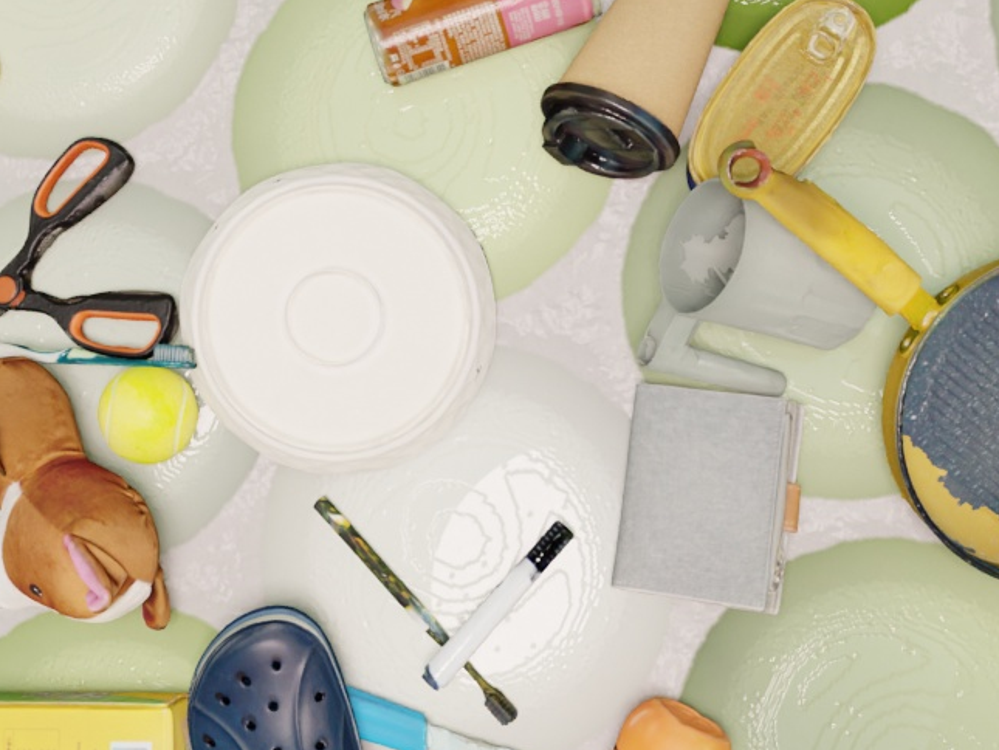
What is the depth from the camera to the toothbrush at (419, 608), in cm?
90.6
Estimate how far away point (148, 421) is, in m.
0.896
